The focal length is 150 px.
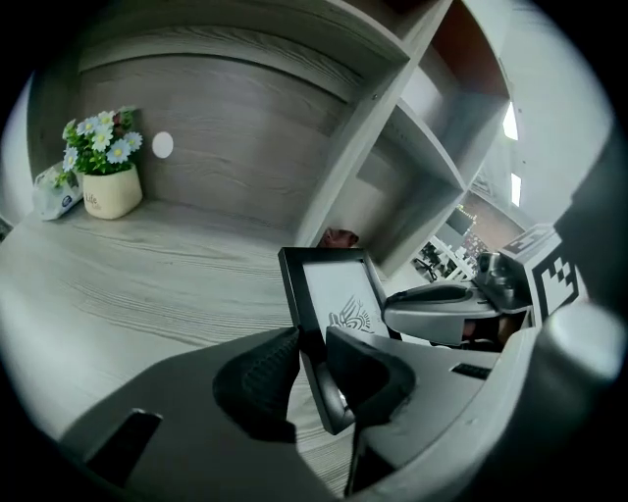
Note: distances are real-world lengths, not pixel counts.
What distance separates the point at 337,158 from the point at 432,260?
343.0cm

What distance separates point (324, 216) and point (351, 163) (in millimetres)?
79

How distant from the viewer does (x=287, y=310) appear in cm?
18.7

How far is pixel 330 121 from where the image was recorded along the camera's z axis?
8.50 inches

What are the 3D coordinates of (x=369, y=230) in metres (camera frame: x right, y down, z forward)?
(0.159, -0.059, 0.414)

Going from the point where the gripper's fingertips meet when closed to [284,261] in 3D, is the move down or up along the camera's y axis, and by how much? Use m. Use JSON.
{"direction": "up", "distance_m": 0.045}

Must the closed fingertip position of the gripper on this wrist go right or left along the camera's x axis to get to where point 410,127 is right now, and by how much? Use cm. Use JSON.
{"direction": "right", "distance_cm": 12.2}

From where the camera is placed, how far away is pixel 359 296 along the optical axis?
0.140 metres

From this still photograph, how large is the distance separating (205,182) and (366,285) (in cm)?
32.7

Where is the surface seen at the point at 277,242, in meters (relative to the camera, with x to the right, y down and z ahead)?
(-0.073, -0.017, 0.284)

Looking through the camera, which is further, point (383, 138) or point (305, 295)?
point (383, 138)

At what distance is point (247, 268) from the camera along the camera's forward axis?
0.209 m

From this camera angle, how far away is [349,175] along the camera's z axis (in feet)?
0.543

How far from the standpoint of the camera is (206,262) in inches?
7.20

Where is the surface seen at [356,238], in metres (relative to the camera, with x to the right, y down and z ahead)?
(0.104, -0.031, 0.357)

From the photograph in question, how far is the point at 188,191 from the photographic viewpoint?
23.4 centimetres

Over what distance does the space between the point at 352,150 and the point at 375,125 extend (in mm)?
41

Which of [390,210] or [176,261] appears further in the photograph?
[390,210]

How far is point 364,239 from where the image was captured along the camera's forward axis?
431mm

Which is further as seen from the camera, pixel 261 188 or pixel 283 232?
pixel 283 232

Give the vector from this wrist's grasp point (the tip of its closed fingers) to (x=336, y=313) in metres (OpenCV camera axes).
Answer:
(0.011, 0.001, 0.014)

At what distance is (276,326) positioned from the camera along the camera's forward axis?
0.163m

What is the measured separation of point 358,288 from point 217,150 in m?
0.314

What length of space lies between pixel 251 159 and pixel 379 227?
36.8cm

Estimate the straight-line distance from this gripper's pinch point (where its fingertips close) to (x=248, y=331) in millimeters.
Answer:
94

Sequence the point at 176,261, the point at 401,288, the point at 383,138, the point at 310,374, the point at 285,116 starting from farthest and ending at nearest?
the point at 401,288
the point at 383,138
the point at 285,116
the point at 176,261
the point at 310,374

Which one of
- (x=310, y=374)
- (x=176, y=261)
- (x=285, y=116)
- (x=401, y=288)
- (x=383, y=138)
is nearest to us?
(x=310, y=374)
